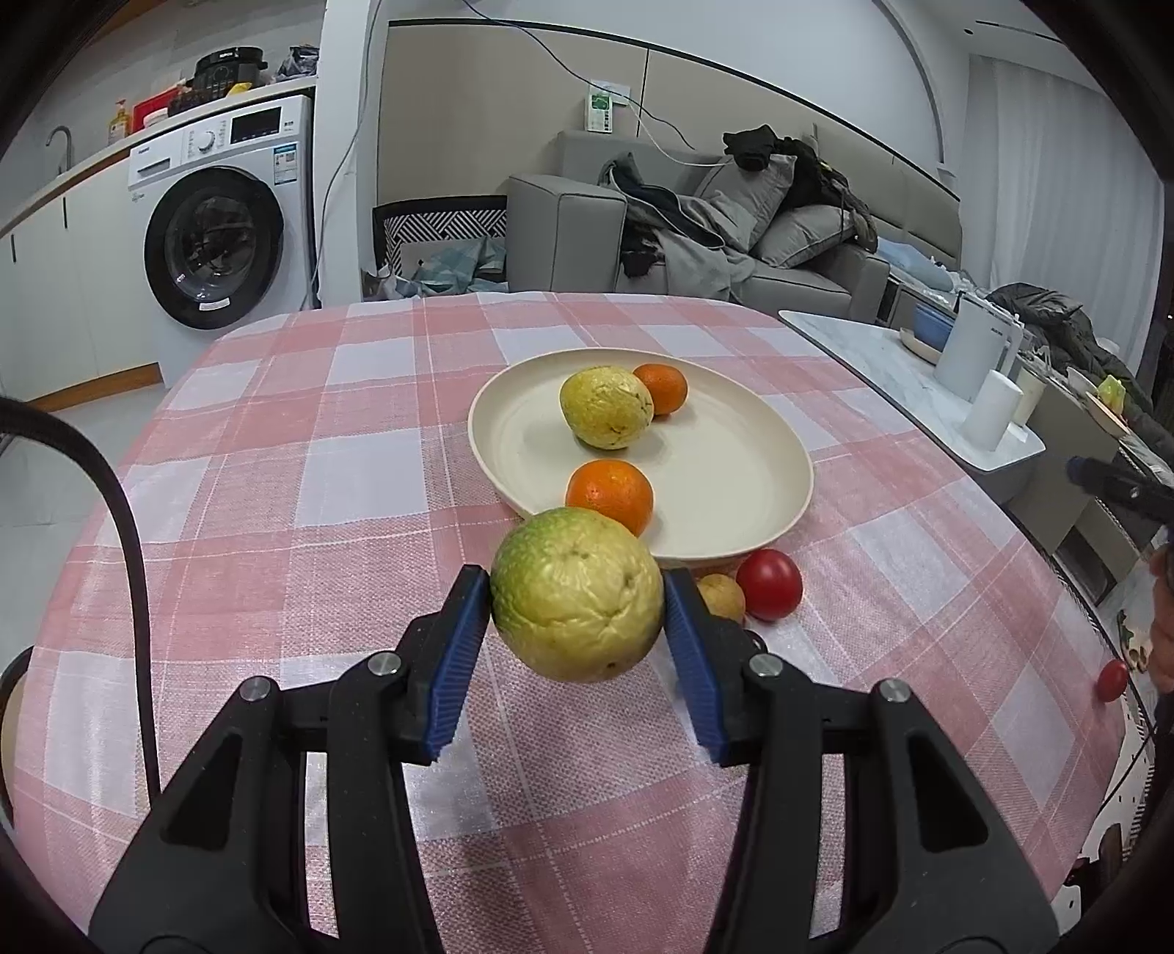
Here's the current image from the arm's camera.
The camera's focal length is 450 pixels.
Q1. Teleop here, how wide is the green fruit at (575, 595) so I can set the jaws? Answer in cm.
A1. 4.3

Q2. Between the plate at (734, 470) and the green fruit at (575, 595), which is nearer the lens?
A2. green fruit

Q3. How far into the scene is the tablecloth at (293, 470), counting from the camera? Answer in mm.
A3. 226

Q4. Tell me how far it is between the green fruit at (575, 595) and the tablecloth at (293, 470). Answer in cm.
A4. 20.9

